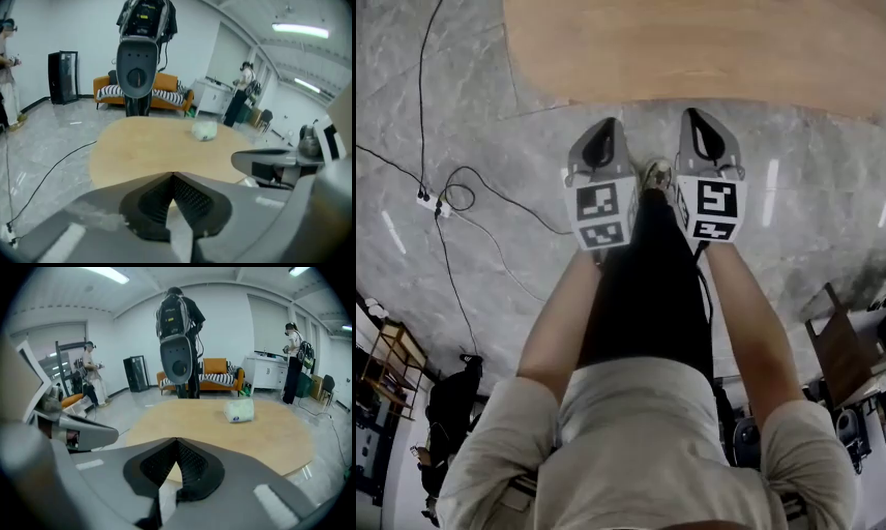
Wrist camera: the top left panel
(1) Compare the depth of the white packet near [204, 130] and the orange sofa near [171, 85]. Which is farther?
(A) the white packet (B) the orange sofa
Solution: B
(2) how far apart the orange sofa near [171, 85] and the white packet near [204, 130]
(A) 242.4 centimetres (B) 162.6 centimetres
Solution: B
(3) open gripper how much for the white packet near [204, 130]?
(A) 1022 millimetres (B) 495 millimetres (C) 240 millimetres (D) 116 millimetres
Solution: D
